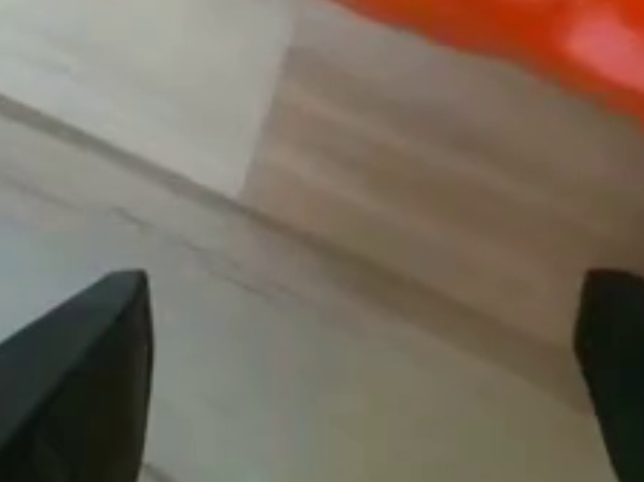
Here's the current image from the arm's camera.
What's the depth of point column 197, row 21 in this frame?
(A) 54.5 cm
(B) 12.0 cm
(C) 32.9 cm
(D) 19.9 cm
B
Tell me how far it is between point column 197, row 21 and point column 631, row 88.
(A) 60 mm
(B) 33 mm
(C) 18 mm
A
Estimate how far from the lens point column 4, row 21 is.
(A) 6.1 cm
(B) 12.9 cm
B
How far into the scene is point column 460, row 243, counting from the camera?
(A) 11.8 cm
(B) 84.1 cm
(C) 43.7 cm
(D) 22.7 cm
A
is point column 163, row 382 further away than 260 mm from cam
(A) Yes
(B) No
B
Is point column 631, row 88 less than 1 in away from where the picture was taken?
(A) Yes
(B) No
B
